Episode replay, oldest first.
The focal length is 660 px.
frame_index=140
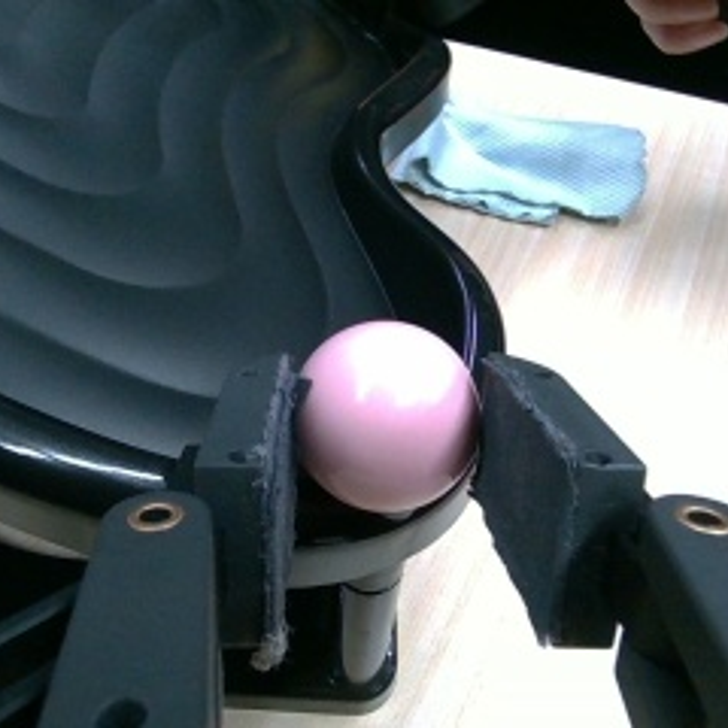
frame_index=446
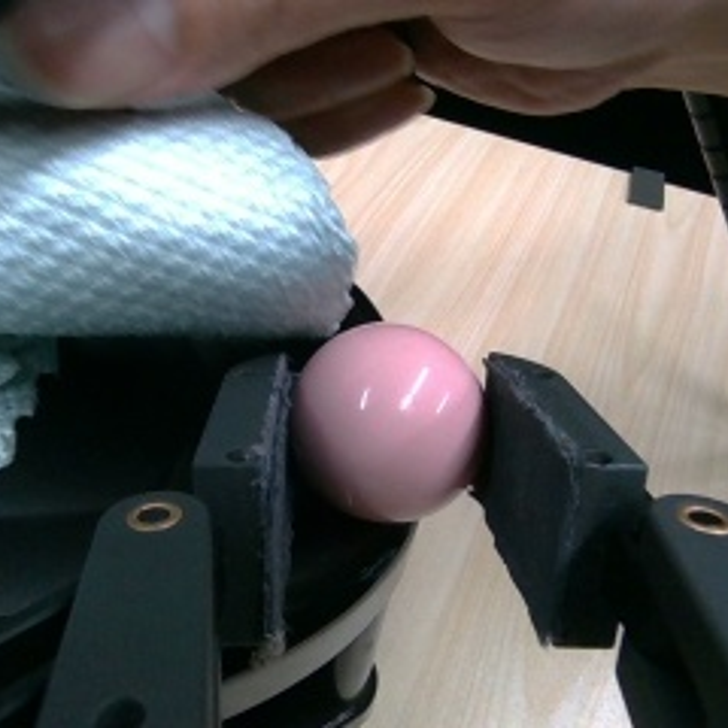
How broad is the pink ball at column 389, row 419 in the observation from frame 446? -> 3.2 centimeters
